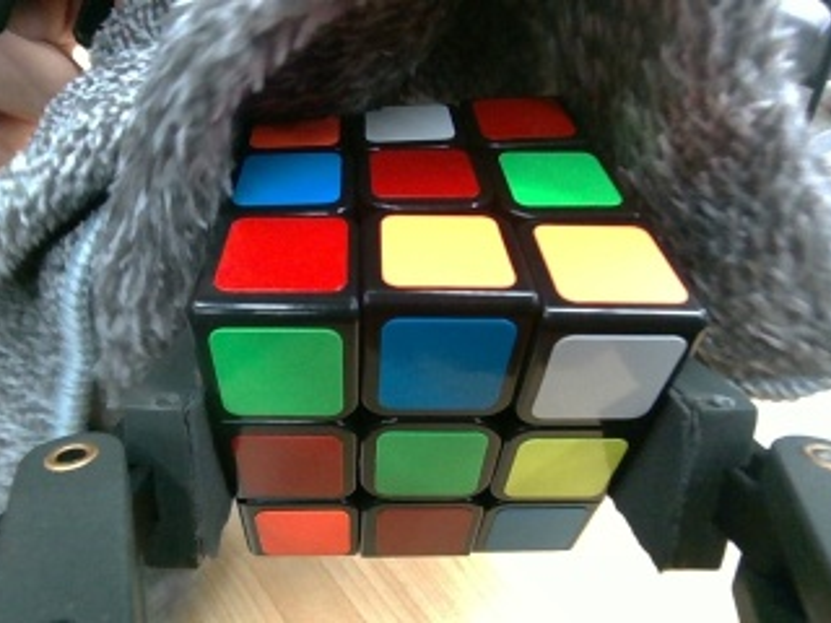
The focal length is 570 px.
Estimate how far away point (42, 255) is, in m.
0.123
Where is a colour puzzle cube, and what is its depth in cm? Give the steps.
Location: (447, 317)
Edges: (197, 341), (703, 315)
Size in the image = √((703 - 197)² + (341 - 315)²) = 507 px
Real size ≈ 5.9 cm
Distance = focal length × real size / size in the image = 570 × 5.9 / 507 = 6.6 cm
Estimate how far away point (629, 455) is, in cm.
8.2
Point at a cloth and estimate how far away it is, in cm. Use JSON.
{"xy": [48, 315], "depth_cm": 12.7}
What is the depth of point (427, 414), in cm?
7.6
